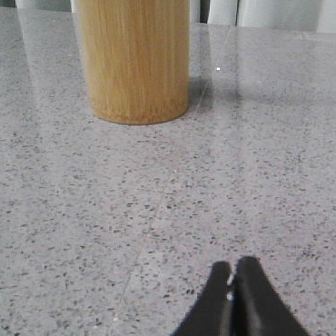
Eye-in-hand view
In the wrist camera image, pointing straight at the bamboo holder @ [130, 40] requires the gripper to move up.
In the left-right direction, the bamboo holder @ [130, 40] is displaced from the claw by 7.6 cm to the left.
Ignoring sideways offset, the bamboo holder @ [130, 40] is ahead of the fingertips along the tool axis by 22.1 cm.
